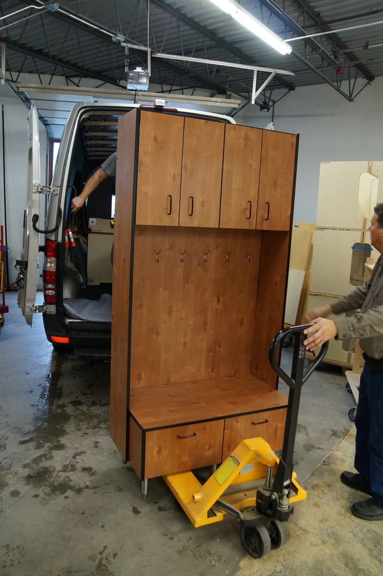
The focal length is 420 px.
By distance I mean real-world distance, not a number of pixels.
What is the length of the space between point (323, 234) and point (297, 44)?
3.50m

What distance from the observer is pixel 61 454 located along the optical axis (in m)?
2.84

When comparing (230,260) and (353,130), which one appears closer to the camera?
(230,260)

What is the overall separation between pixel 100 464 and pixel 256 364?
132 cm

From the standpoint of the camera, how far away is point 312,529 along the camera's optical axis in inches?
89.8

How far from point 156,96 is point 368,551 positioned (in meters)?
3.69

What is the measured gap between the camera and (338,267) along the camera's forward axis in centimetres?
479

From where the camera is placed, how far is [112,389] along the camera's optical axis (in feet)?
9.15

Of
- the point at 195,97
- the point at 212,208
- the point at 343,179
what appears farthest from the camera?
the point at 343,179

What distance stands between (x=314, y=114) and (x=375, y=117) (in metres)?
1.27

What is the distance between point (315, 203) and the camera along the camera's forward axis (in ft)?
28.6

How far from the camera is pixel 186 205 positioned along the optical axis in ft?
8.25

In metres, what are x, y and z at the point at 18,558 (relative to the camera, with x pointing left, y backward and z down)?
(0.80, -1.96, 1.25)

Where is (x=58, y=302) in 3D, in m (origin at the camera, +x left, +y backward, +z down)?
(1.08, -3.45, 0.12)

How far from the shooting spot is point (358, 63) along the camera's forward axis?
6938mm

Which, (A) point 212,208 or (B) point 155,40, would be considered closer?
(A) point 212,208

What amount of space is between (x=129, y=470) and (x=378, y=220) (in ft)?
6.99

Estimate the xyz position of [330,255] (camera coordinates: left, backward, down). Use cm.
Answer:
(-159, -484, -37)

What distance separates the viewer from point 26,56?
712 centimetres

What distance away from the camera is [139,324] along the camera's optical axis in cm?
286

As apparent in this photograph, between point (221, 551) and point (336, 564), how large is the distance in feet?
1.83

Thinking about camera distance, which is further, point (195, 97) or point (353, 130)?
point (353, 130)

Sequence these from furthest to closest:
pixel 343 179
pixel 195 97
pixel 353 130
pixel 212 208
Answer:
pixel 353 130 > pixel 343 179 > pixel 195 97 > pixel 212 208
